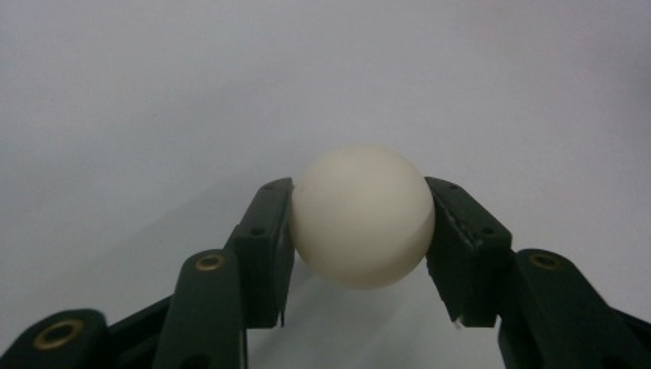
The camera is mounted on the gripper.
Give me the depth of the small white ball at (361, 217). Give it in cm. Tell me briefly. Somewhere near 6.7 centimeters.
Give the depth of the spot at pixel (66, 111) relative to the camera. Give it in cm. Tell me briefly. Close to 14.5 centimeters.
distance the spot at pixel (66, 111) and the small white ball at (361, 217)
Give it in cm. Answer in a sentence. That's roughly 15.0 centimeters.
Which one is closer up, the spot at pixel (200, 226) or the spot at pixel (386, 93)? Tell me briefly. The spot at pixel (200, 226), it seems.
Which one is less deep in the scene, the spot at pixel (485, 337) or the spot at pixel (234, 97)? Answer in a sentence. The spot at pixel (485, 337) is in front.
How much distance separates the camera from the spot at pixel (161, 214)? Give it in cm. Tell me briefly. Close to 13.2 centimeters.
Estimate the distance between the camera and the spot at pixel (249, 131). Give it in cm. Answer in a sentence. It's roughly 16.0 centimeters from the lens.
